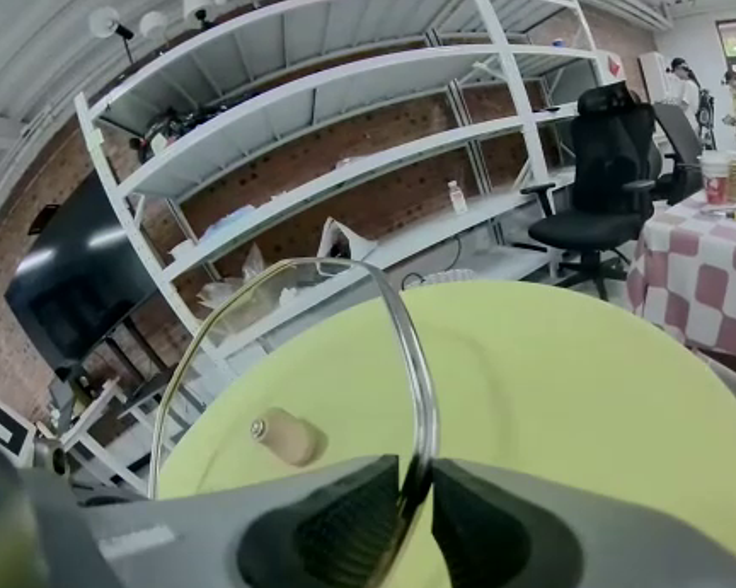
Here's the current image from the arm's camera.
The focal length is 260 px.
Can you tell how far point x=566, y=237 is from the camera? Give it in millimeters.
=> 964 millimeters
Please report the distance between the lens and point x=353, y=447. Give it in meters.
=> 0.186 meters
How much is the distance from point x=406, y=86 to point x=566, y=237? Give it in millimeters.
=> 1301 millimeters
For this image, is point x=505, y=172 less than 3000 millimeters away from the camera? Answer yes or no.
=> yes
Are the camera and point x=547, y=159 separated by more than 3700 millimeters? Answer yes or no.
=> no
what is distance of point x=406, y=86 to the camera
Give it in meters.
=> 1.385 meters
